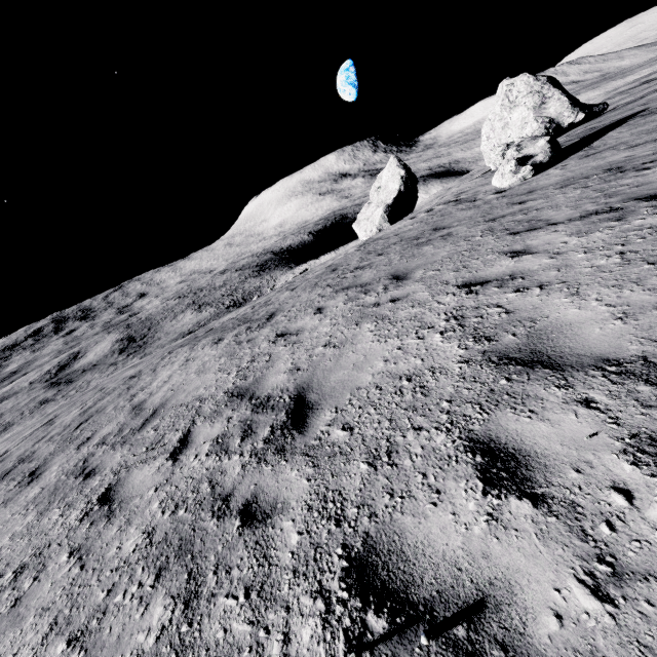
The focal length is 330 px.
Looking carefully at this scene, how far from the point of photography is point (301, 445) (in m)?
3.35

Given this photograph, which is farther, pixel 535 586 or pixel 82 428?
pixel 82 428

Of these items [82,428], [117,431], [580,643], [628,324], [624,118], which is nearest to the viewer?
[580,643]

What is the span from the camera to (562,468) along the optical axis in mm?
1927

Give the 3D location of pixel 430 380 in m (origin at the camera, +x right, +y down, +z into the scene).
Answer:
(1.03, 0.52, 3.30)

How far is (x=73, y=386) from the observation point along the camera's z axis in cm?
5925

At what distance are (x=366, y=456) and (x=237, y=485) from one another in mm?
1398

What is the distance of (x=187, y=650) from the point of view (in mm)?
2004

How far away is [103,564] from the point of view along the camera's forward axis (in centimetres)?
310

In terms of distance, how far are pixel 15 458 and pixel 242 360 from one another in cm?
741

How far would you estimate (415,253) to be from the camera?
8.45m

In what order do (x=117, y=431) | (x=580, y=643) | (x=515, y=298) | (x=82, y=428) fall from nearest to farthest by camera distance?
1. (x=580, y=643)
2. (x=515, y=298)
3. (x=117, y=431)
4. (x=82, y=428)

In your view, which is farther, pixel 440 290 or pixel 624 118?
pixel 624 118

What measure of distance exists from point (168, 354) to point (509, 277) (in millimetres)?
12448

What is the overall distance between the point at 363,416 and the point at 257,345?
15.6ft

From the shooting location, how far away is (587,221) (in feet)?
16.5

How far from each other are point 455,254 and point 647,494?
564cm

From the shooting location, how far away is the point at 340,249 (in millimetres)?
70875

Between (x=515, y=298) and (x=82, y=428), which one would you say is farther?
(x=82, y=428)

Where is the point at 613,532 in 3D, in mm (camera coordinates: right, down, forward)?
(1348, 964, 1555)

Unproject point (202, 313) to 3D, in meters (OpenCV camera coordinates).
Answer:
(-29.96, -3.55, 78.25)

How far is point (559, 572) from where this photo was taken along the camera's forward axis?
4.97ft

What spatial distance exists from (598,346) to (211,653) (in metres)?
3.43
